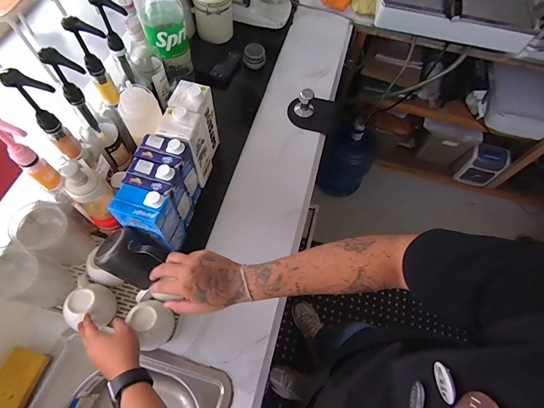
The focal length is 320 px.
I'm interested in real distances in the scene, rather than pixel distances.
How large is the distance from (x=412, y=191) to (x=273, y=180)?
131.1 centimetres

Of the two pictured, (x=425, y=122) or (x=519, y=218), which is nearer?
(x=425, y=122)

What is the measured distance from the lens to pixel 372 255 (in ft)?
1.396

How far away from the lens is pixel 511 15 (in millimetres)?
1038

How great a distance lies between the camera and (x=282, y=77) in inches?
40.25

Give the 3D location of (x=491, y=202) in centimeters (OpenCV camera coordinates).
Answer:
(126.1, -0.9, 181.7)

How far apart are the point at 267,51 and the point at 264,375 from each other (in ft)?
3.259

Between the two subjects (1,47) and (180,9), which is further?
(1,47)

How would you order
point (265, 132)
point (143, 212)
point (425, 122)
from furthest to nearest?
point (425, 122), point (265, 132), point (143, 212)

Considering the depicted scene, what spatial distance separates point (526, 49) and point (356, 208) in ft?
3.664

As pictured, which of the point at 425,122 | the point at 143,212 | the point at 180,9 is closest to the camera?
the point at 143,212

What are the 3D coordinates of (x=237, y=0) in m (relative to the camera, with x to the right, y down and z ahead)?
(-0.111, -0.659, 1.024)

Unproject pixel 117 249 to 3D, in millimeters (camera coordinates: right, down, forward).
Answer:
(-287, 84, 588)

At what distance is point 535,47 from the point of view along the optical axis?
112.5cm

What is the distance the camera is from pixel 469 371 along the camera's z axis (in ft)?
0.827

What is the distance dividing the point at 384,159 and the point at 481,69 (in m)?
0.608

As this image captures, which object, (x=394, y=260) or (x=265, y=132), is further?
(x=265, y=132)

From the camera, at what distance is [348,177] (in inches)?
64.81

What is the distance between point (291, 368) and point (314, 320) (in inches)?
9.34

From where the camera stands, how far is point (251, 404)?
614mm

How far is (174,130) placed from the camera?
64.3cm

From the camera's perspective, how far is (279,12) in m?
1.059

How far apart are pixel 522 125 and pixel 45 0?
2.935 m
